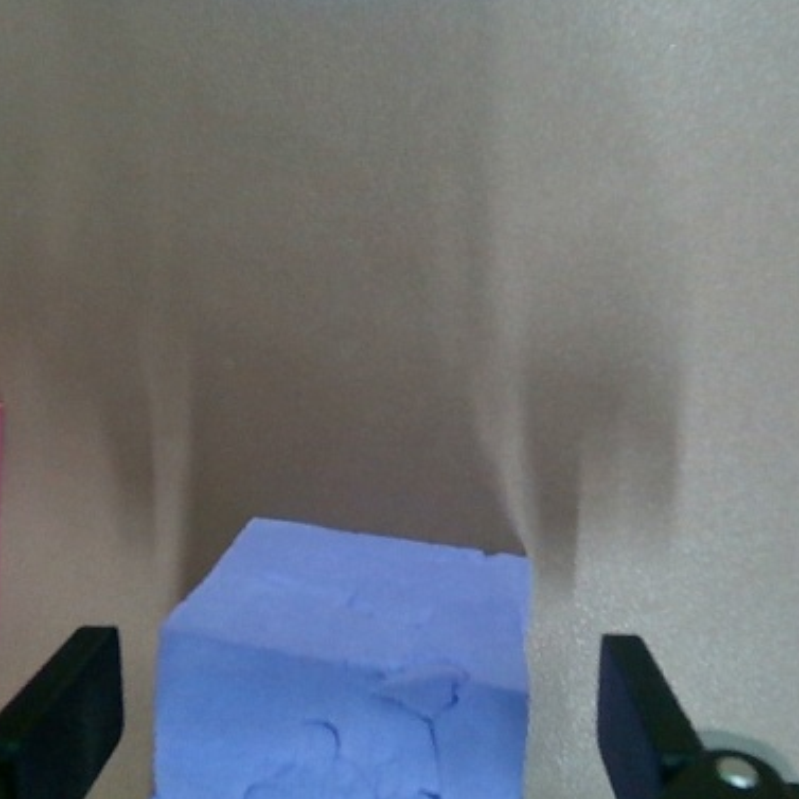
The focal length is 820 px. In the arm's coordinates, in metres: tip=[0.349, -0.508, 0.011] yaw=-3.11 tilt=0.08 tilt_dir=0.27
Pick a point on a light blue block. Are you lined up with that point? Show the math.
Light blue block: pixel (344, 691)
Going straight down, the gripper lands at: (362, 677)
Offset right in the image ≈ 0.005 m, ignoring height (the point only appears left of the landing spot because of the viewpoint)
Offset up in the image ≈ 0.019 m
Image right, in the arm's axes = (cos(yaw), sin(yaw)) = (cos(-3.11), sin(-3.11)) = (-1.000, -0.032)
Image up, in the arm's axes = (-sin(yaw), cos(yaw)) = (0.032, -1.000)
Move = offset right × image right + offset up × image up = 0.005 × (-1.000, -0.032) + 0.019 × (0.032, -1.000) = (-0.004, -0.019) m
New position = tip + move = (0.349, -0.508) + (-0.004, -0.019) = (0.345, -0.527) m
Length of the move = √((-0.004)² + (-0.019)²) = 0.019 m
Lined up (within 0.02 m)? 0.019 < 0.02, so yes
